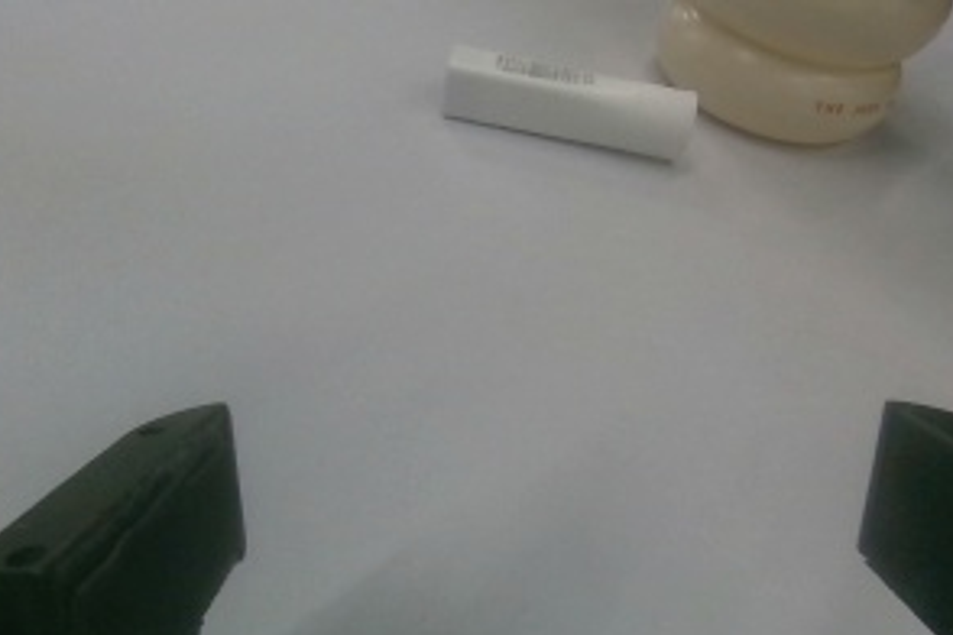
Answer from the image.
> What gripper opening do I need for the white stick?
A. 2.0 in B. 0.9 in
B
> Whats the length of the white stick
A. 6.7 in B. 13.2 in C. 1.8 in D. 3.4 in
D
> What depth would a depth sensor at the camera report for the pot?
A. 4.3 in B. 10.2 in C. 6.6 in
B
